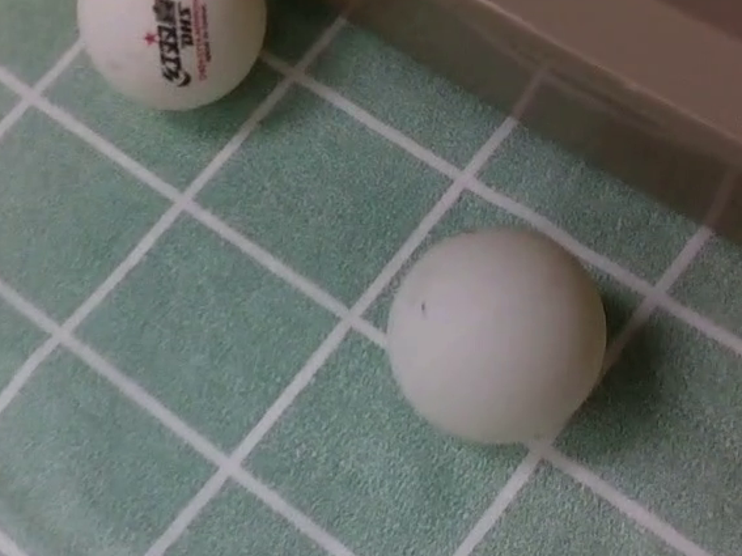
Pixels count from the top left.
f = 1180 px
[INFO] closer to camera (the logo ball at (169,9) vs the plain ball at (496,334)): the plain ball
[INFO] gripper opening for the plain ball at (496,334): 4 cm
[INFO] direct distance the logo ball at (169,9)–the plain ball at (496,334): 10 cm
